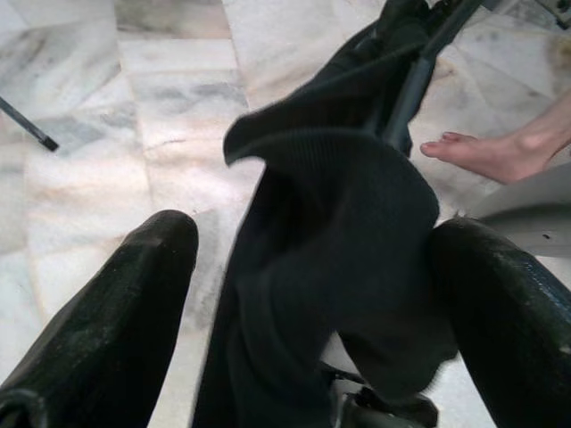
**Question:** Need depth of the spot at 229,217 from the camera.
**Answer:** 78.6 cm

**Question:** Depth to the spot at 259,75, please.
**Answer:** 93.8 cm

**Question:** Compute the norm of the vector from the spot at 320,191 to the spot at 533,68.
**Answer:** 121.6 cm

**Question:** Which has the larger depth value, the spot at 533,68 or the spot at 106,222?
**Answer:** the spot at 533,68

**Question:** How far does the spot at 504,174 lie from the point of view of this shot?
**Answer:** 71.0 cm

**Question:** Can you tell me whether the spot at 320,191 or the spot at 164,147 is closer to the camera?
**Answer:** the spot at 320,191

